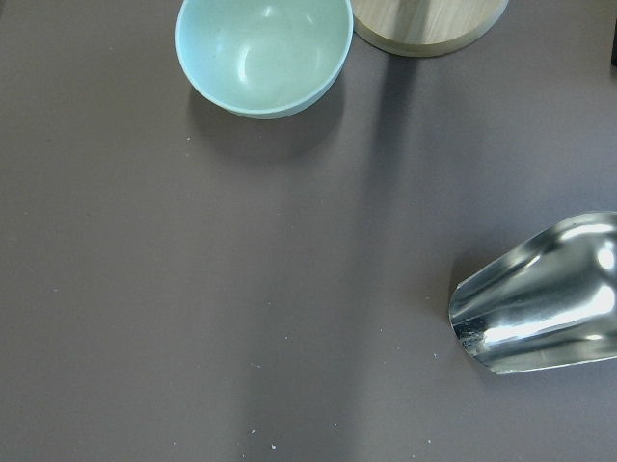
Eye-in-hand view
Taking depth into account, the point at (323, 397) and the point at (340, 24) are 29.0 centimeters apart.
Relative to the camera, the point at (56, 17) sits at a depth of 42.2 centimeters.
From where the picture was taken, the point at (558, 37) is about 36.7 centimeters away.
From the viewpoint of this photo, the point at (275, 205) is 37.4 centimeters away.
The segment joining the point at (406, 107) and the point at (56, 17) has a length of 34.0 centimeters.
